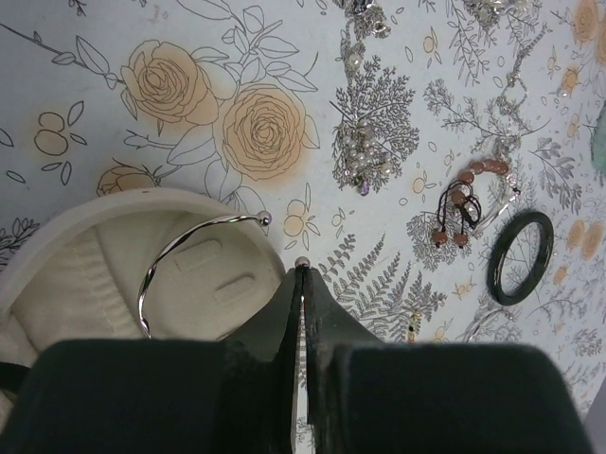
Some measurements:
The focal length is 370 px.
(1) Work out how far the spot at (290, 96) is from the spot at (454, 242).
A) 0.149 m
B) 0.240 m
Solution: A
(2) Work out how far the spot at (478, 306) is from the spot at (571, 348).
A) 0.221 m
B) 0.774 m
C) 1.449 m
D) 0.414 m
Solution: A
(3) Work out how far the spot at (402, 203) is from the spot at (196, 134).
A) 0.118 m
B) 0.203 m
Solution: A
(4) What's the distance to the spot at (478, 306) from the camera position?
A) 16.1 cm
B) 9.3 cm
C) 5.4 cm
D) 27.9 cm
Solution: D
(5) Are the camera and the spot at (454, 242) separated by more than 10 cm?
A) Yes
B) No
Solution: A
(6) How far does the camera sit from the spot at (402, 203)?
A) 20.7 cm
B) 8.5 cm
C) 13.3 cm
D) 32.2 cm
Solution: A
